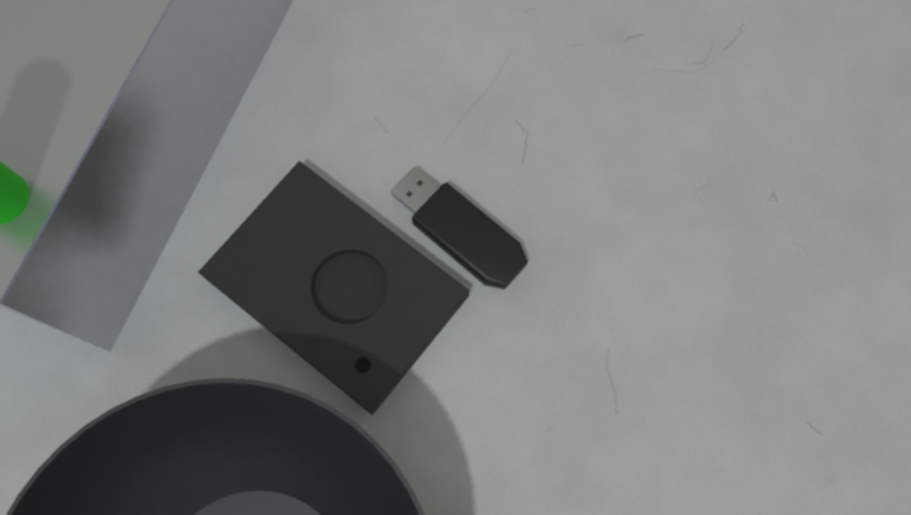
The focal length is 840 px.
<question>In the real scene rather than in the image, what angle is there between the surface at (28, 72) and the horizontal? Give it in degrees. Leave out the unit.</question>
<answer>0</answer>
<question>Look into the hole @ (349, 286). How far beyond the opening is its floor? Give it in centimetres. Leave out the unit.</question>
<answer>0.5</answer>
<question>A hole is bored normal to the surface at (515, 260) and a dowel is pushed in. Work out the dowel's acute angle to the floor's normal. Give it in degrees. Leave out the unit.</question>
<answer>12</answer>
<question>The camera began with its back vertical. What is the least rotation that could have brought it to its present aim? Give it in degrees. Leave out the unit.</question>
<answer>73</answer>
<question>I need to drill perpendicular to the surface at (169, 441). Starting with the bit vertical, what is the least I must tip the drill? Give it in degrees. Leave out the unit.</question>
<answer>57</answer>
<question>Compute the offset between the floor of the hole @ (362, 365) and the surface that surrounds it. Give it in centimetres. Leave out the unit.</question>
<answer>0.7</answer>
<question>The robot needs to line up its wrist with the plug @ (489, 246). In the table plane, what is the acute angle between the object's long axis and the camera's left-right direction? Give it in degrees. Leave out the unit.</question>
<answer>42</answer>
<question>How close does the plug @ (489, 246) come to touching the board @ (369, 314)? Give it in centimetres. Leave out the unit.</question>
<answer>0.6</answer>
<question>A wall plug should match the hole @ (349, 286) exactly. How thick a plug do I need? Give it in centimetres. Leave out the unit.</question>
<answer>2.5</answer>
